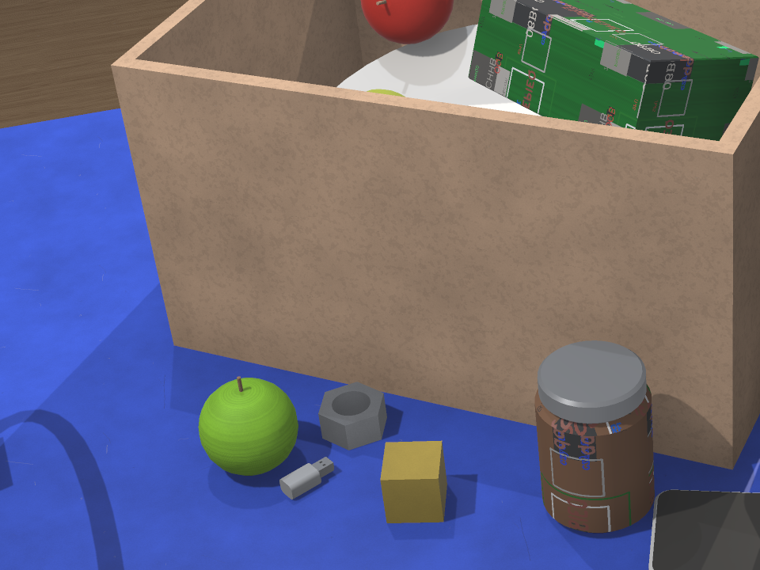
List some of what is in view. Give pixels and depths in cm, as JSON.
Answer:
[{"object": "block", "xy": [414, 482], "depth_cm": 102.1}, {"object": "plug", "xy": [305, 477], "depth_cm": 106.8}]

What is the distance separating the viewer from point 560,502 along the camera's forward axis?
1.006 metres

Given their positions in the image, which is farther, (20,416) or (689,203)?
(20,416)

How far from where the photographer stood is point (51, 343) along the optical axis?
1.236 meters

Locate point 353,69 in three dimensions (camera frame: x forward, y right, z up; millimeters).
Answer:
(1362, -21, 168)

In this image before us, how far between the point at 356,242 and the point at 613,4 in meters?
0.230

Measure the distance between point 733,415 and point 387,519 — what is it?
0.700ft

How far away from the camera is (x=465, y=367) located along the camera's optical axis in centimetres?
110.0

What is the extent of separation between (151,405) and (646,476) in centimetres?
34.7

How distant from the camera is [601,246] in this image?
3.269 feet

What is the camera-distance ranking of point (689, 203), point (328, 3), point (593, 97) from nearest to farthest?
1. point (689, 203)
2. point (593, 97)
3. point (328, 3)

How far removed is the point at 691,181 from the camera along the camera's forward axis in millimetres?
944

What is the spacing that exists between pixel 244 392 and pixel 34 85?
7.538 ft

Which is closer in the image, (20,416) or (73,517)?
(73,517)

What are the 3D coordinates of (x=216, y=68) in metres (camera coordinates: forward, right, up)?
(1.183, -0.111, 0.147)

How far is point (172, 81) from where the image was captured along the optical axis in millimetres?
1076

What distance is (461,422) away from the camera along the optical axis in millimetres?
1112

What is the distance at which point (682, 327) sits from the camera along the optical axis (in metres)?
1.002
